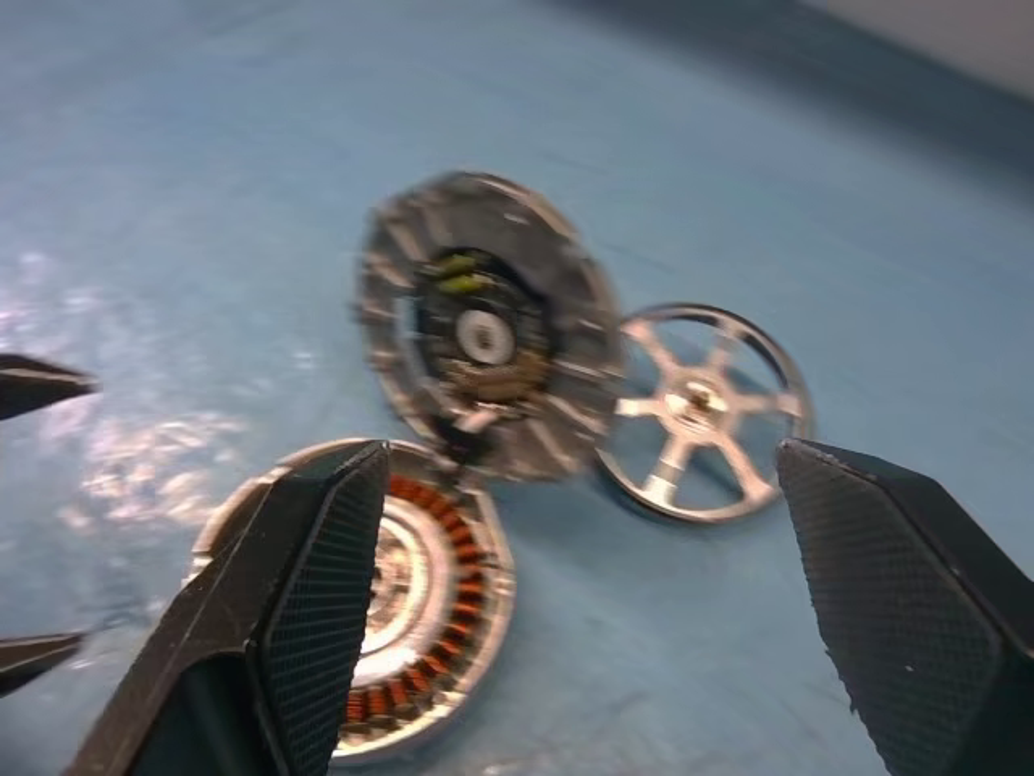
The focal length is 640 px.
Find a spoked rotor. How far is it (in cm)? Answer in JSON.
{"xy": [490, 316], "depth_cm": 19.1}
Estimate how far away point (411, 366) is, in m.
0.21
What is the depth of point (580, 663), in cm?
20.7
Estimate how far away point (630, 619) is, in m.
0.21
